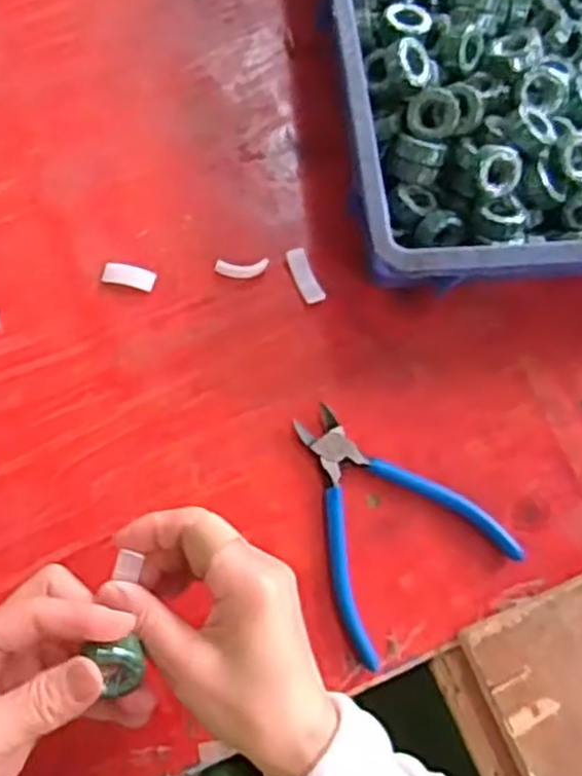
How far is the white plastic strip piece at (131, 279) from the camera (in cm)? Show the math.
Edges: (101, 271), (156, 283)
Real size across the line of sight: about 3.7 cm
Size in pixels = sqrt((156 - 101)^2 + (283 - 271)^2) = 56 px
Focal length: about 780 px
Distance = focal length * real size / size in pixels = 780 * 3.7 / 56 = 51.5 cm
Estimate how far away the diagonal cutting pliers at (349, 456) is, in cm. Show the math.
Edges: (322, 405), (376, 673)
Real size across the line of sight: about 16.7 cm
Size in pixels = sqrt((376 - 322)^2 + (673 - 405)^2) = 273 px
Distance = focal length * real size / size in pixels = 780 * 16.7 / 273 = 47.7 cm
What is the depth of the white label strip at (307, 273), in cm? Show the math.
Edges: (291, 249), (317, 305)
Real size across the line of sight: about 4.1 cm
Size in pixels = sqrt((317 - 291)^2 + (305 - 249)^2) = 62 px
Distance = focal length * real size / size in pixels = 780 * 4.1 / 62 = 51.6 cm
